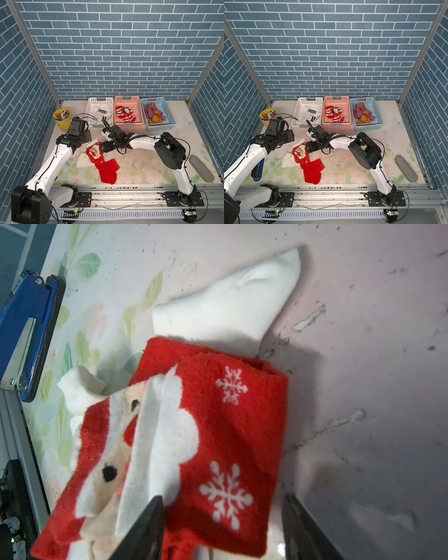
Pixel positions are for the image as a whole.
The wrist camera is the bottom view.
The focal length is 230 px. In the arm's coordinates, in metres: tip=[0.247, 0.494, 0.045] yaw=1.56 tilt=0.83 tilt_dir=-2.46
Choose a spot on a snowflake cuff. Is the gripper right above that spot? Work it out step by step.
Snowflake cuff: pixel (227, 430)
Spot straight below the gripper: (217, 503)
Offset right in the picture ~ 0.008 m
Offset up in the picture ~ 0.028 m
Picture right, in the arm's axes = (cos(yaw), sin(yaw)) = (cos(1.56), sin(1.56)) = (0.011, 1.000)
Picture up, in the arm's axes = (-sin(yaw), cos(yaw)) = (-1.000, 0.011)
Move = offset right * picture right + offset up * picture up = 0.008 * (0.011, 1.000) + 0.028 * (-1.000, 0.011) = (-0.028, 0.008) m
Goal = tip + move = (0.247, 0.494) + (-0.028, 0.008) = (0.219, 0.502) m
Distance to move = sqrt((-0.028)**2 + 0.008**2) = 0.029 m
Lined up (within 0.02 m)? 0.029 >= 0.02, so no
